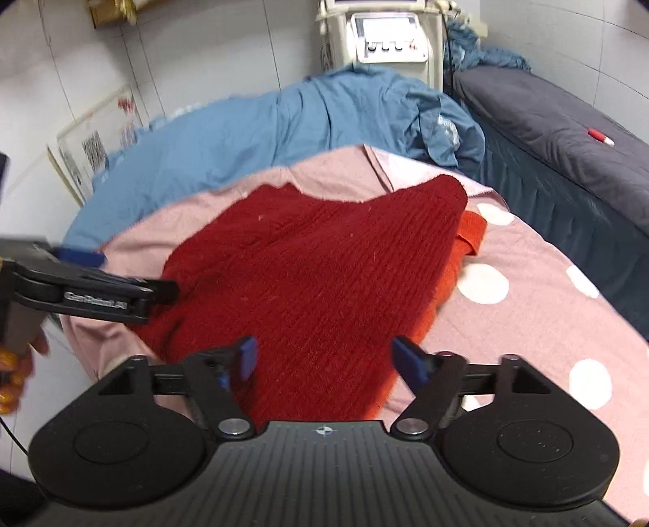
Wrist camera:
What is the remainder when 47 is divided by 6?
The remainder is 5.
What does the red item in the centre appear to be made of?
It appears to be made of ribbed knitted yarn.
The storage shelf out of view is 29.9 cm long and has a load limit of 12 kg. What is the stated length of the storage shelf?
29.9 cm
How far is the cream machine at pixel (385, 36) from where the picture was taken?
31.2 inches.
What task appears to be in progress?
Handling or folding clothes
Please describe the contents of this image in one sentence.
A black robotic gripper is positioned before a pile of fabrics, including a red knitted item, a pink sheet with white dots and a blue cloth, with a cream machine and a dark cushioned surface in the background.
